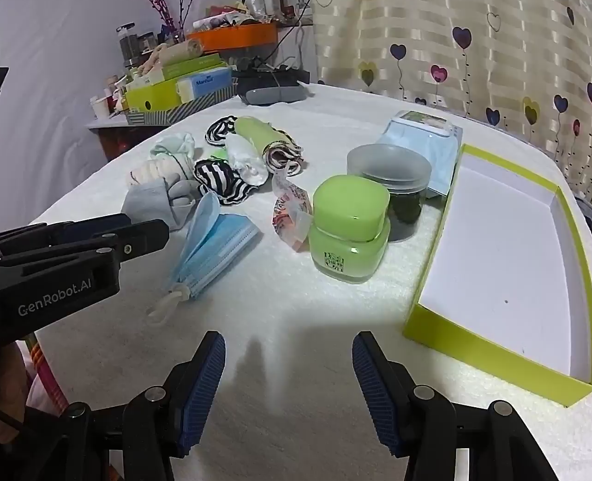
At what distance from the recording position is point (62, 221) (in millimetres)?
307

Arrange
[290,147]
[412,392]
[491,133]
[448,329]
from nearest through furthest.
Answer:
[412,392] → [448,329] → [290,147] → [491,133]

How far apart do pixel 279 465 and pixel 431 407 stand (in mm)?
95

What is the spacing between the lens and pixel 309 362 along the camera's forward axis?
157mm

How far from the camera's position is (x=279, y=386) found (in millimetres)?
147

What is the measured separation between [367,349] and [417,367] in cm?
7.9

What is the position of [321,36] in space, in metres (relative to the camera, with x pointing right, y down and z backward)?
(0.074, -0.553, -0.617)

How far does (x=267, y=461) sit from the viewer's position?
113 millimetres

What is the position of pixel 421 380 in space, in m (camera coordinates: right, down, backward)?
(0.076, 0.081, -0.142)

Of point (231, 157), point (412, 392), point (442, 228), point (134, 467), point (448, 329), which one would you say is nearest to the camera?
point (134, 467)

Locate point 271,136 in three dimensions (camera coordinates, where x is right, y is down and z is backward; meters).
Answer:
(-0.026, -0.115, -0.297)

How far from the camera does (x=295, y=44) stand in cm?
80.7

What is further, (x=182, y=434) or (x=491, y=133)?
(x=491, y=133)

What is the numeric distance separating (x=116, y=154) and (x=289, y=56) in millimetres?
821

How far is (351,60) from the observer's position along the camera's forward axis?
0.666 meters

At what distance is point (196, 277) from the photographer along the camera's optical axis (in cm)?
18.9

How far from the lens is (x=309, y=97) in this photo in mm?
580

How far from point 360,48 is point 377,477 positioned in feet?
2.813

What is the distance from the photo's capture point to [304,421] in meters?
0.130

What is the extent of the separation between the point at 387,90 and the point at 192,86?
513mm

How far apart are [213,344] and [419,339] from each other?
0.125 m

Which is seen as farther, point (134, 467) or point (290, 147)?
point (290, 147)
